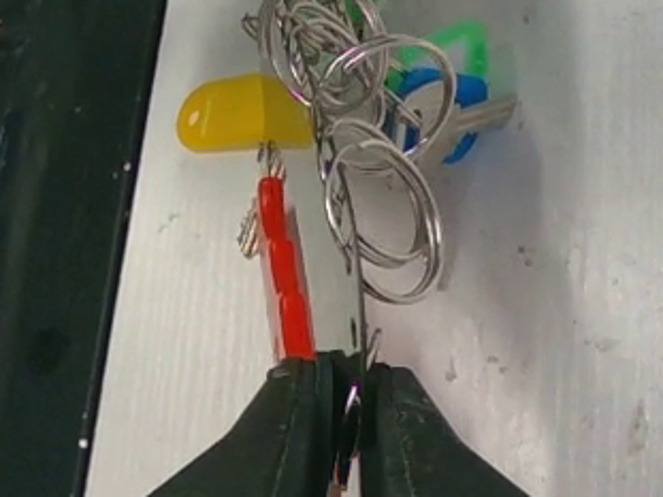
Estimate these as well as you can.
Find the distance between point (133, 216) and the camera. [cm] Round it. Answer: 29
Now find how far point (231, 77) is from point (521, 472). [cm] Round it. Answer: 15
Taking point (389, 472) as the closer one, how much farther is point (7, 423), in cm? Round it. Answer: 19
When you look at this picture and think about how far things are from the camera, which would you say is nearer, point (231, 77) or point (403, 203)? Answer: point (403, 203)
